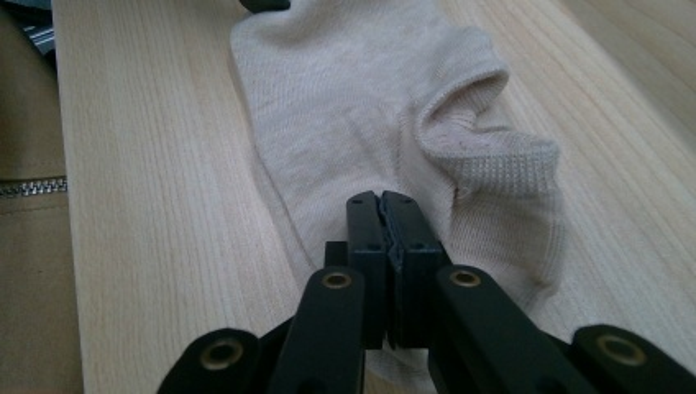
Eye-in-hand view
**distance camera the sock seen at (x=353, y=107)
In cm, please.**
Roughly 11.8cm.

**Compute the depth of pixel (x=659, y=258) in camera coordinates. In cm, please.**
Depth: 10.4cm.

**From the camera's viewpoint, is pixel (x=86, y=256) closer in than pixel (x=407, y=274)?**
no

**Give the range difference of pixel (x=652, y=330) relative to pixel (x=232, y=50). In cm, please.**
Approximately -4.9cm.

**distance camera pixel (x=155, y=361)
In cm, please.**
Roughly 11.0cm.

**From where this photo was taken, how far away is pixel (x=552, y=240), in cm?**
I'd estimate 9.1cm.

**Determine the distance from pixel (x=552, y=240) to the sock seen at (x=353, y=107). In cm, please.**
About 7.0cm, straight-line.

